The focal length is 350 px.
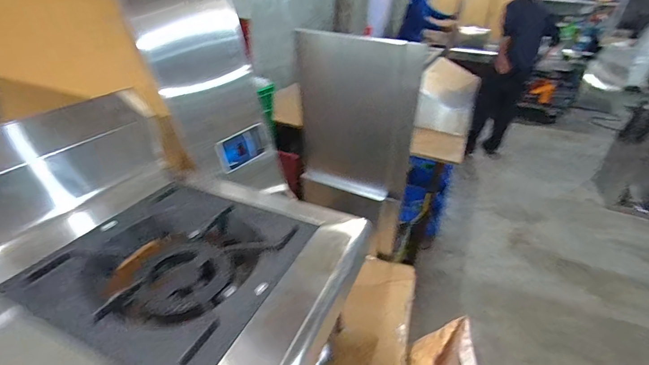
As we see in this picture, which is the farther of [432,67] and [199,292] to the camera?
[432,67]

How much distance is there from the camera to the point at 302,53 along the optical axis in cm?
91.1

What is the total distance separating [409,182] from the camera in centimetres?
196.6

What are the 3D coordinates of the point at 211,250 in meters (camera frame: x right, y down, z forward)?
(-0.170, 0.103, 0.528)

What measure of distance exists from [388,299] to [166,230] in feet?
2.515

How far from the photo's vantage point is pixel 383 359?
903 mm

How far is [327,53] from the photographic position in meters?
0.883

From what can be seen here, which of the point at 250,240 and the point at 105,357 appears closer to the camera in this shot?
the point at 105,357

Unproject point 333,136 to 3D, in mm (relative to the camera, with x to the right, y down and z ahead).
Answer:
(26, -130, 998)

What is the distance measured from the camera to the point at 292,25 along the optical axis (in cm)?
225.1

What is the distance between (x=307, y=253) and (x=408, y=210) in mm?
1584

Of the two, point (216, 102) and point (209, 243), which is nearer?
point (209, 243)

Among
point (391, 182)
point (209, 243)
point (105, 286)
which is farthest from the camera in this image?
point (391, 182)

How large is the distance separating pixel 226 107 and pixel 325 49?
1.015 ft

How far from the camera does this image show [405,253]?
2091 mm

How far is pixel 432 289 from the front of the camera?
1.811 meters

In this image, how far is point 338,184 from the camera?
109.7 cm

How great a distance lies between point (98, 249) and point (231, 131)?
363 mm

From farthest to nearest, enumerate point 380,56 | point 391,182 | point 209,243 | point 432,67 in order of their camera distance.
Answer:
point 432,67
point 391,182
point 380,56
point 209,243

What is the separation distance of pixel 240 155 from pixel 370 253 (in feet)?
2.120

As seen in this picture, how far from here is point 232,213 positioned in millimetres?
582

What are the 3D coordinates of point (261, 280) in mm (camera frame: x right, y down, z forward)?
(-85, 130, 467)

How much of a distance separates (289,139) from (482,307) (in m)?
1.443
